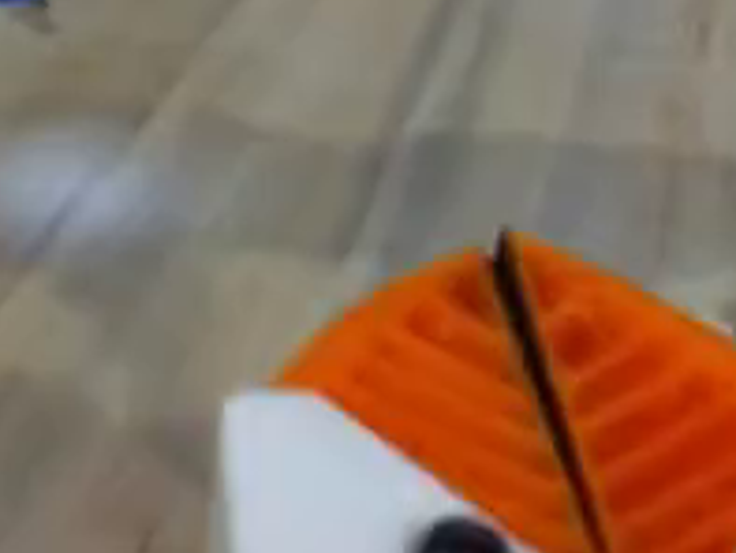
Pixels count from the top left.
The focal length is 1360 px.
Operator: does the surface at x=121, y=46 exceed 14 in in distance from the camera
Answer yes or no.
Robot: yes
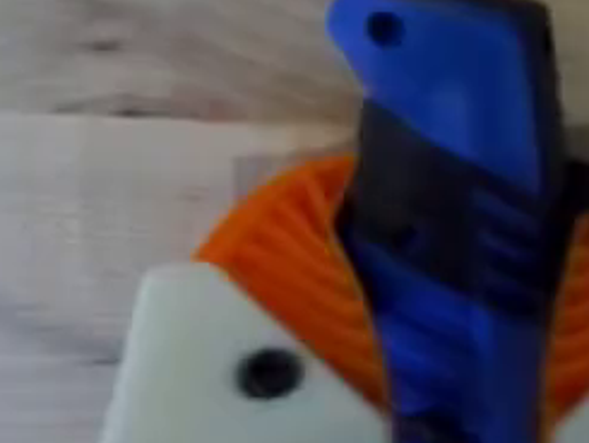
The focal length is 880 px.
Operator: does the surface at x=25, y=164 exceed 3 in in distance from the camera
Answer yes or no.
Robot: yes
